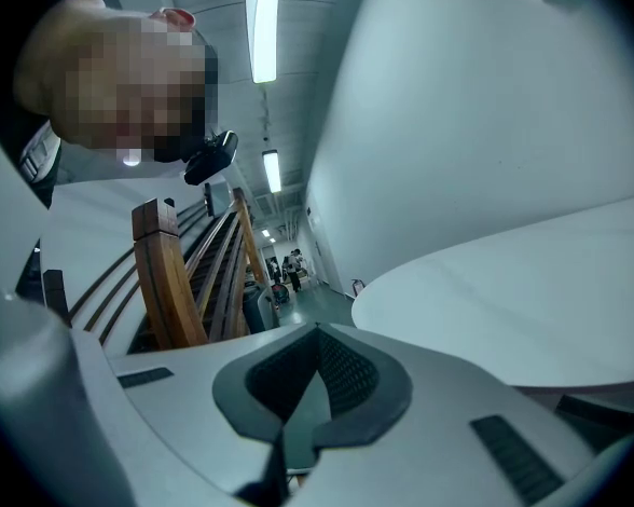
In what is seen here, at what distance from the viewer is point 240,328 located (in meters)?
1.423

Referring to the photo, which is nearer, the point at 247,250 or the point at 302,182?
the point at 247,250

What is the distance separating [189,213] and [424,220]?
4374mm

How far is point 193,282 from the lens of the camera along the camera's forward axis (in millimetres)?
959

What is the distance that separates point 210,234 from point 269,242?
12.736 ft

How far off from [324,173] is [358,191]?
845mm

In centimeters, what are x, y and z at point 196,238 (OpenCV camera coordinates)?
(-272.9, -30.4, 322.4)

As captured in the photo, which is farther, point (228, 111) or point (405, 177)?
point (228, 111)

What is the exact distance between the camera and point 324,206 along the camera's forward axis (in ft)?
7.890

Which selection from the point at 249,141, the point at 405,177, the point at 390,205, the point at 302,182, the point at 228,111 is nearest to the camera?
the point at 405,177

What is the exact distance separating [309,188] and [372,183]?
192.4 centimetres

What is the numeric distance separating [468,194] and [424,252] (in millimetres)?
428

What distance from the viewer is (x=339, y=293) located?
3.250 m

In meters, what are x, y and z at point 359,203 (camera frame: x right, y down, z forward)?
(0.384, -0.453, 1.395)

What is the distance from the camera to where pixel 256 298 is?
6.030 ft

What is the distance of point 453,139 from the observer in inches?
16.90

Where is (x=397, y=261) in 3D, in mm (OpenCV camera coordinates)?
(589, 63, 1115)

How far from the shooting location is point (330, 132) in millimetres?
1395

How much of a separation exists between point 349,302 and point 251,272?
1.714 meters

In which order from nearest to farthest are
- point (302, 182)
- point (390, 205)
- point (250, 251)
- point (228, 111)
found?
point (390, 205) < point (228, 111) < point (250, 251) < point (302, 182)

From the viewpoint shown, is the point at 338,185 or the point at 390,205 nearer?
the point at 390,205

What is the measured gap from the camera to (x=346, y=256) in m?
2.178

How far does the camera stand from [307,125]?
1.868m
